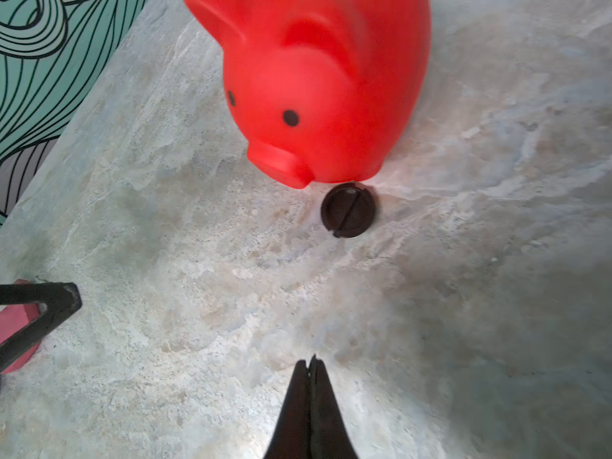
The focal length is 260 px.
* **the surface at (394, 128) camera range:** 5 inches.
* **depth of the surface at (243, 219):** 8 inches.
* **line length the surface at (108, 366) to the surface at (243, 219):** 6 inches.
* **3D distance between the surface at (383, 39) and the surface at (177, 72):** 11 inches.
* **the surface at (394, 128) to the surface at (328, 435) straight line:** 5 inches.
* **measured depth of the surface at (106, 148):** 11 inches.
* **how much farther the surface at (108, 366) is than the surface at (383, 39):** 4 inches.
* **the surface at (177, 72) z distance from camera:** 11 inches.
